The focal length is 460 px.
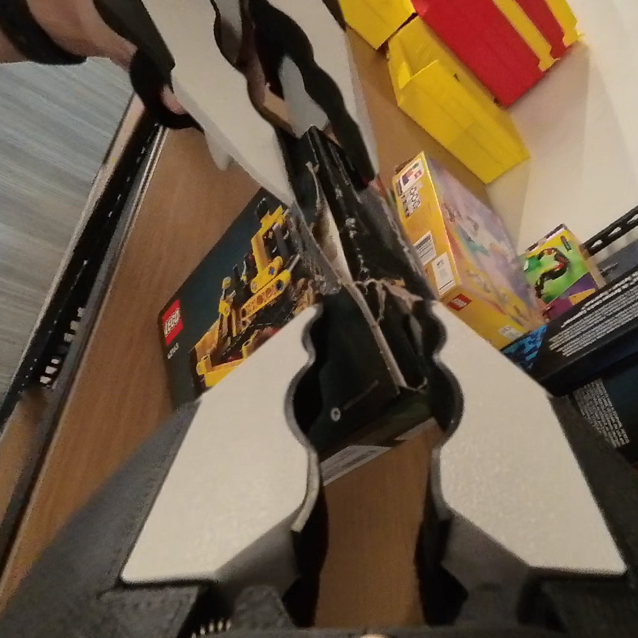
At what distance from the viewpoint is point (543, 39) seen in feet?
2.895

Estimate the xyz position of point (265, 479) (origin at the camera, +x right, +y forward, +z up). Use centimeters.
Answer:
(-0.8, 7.8, -2.8)

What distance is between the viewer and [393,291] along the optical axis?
15.1 cm

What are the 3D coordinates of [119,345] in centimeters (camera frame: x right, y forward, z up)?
(-9.9, 25.3, -1.6)

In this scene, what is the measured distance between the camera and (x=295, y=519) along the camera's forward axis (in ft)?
0.228

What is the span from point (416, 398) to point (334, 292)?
4.7cm

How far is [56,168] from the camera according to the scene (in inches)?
74.20

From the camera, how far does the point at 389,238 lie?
168 mm

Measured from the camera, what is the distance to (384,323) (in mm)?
143

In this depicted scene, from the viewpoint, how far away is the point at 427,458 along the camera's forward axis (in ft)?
1.142

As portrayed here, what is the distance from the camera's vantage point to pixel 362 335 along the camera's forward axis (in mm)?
145

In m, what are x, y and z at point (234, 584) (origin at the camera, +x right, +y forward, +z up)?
(-0.011, 0.064, -0.037)

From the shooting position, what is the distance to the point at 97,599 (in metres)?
0.063
